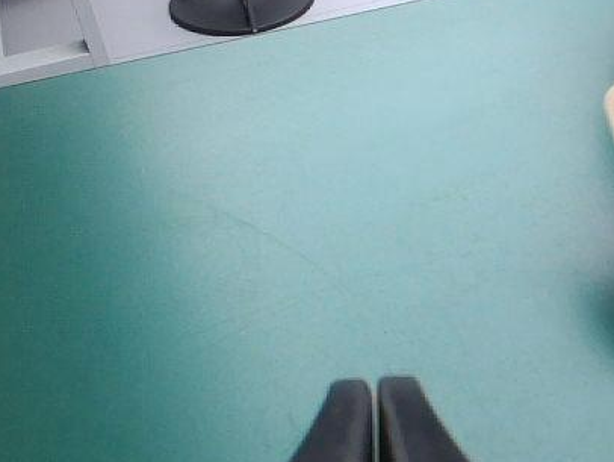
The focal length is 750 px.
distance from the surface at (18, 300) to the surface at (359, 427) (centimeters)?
40.4 centimeters
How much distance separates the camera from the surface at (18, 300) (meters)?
0.461 meters
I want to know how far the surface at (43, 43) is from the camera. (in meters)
2.844 meters
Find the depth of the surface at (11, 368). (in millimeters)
421 millimeters
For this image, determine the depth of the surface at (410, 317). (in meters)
0.411 meters
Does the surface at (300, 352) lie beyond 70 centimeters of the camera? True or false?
False
